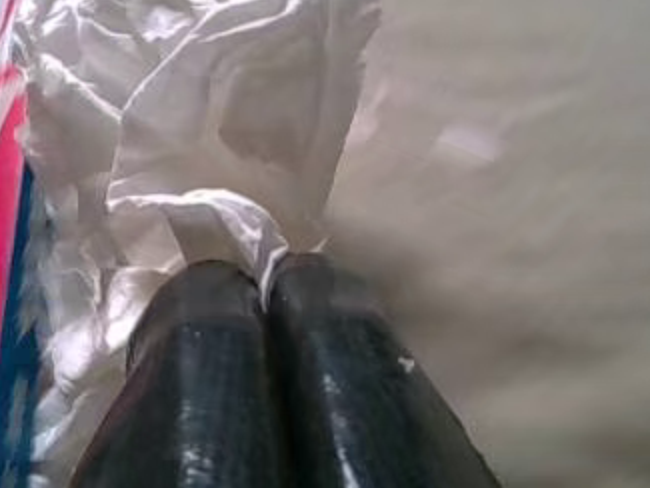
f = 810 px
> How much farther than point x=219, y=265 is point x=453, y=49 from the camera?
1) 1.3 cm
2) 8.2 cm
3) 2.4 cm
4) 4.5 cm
4
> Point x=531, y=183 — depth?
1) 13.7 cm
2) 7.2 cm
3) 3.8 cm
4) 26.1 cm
1
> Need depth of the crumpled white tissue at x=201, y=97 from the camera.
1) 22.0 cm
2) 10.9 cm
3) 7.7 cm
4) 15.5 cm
2
